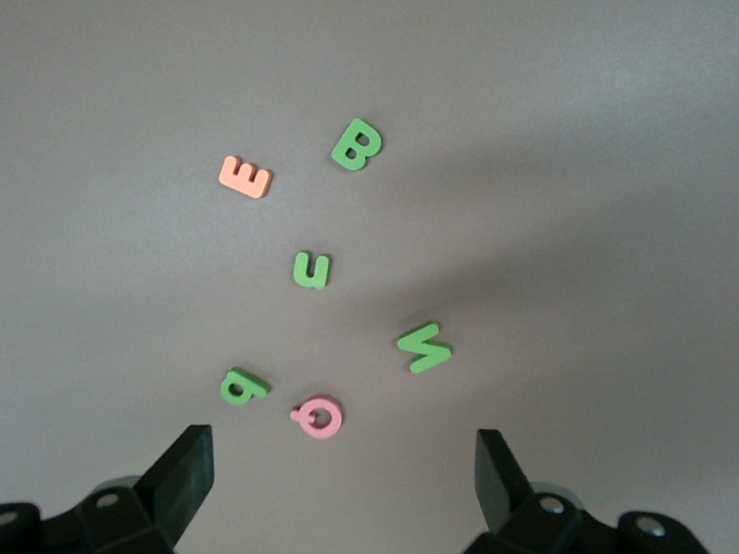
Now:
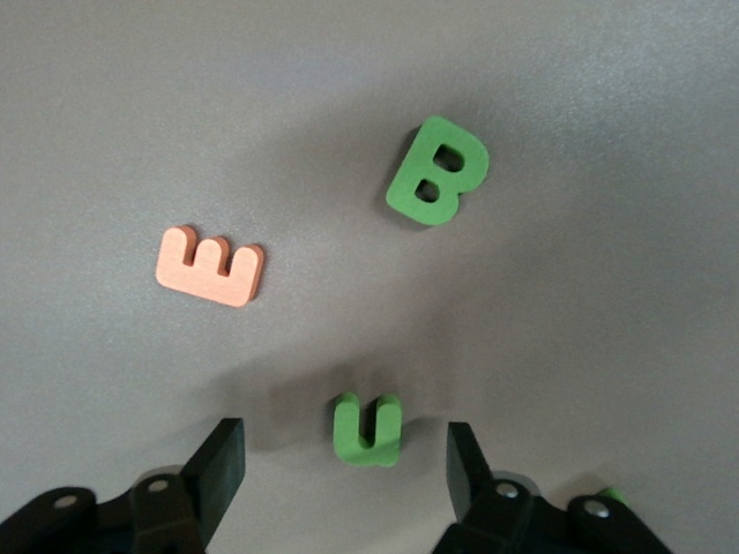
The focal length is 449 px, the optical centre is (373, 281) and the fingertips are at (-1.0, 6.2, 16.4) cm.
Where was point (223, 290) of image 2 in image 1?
[250, 189]
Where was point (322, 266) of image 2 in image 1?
[299, 184]
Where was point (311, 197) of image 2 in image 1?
[297, 151]
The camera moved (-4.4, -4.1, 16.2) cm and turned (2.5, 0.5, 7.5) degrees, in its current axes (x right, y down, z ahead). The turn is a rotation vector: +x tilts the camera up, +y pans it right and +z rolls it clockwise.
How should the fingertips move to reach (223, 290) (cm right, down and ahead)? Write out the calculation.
In image 1: (250, 189)
Lens distortion: small
With the camera's turn undone = (250, 189) rotated by (-2.5, -0.5, -7.5) degrees = (237, 226)
Parallax in y = 226 - 290 = -64 px
Pixels from centre = 226 - 281 = -55 px
Depth = (focal length · move down - pixels from centre · move ahead) / parallax = (449 · (-4.1) - (-55) · 16.2) / (-64) = (-1840.9 - (-891)) / (-64) = -949.9 / (-64) = 14.8 cm
Right of the camera = (x - centre x) · depth / focal length = (223 - 373) · 14.8 / 449 = -4.9 cm
Down from the camera = (y - centre y) · depth / focal length = (290 - 281) · 14.8 / 449 = 0.3 cm
From the fingertips = (right, down, depth) - fingertips = (-4.9, 0.3, 14.8) - (-1.0, 6.2, 16.4) = (-3.9, -5.9, -1.6) cm
Would closing now pinch that exact spot? no
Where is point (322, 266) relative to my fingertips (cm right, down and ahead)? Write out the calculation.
In image 1: (299, 184)
Lens distortion: small
With the camera's turn undone = (299, 184) rotated by (-2.5, -0.5, -7.5) degrees = (285, 215)
Parallax in y = 215 - 266 = -51 px
Pixels from centre = 215 - 281 = -66 px
Depth = (focal length · move down - pixels from centre · move ahead) / parallax = (449 · (-4.1) - (-66) · 16.2) / (-51) = (-1840.9 - (-1069.2)) / (-51) = -771.7 / (-51) = 15.1 cm
Right of the camera = (x - centre x) · depth / focal length = (322 - 373) · 15.1 / 449 = -1.7 cm
Down from the camera = (y - centre y) · depth / focal length = (266 - 281) · 15.1 / 449 = -0.5 cm
From the fingertips = (right, down, depth) - fingertips = (-1.7, -0.5, 15.1) - (-1.0, 6.2, 16.4) = (-0.7, -6.7, -1.3) cm
Would closing now pinch that exact spot? no
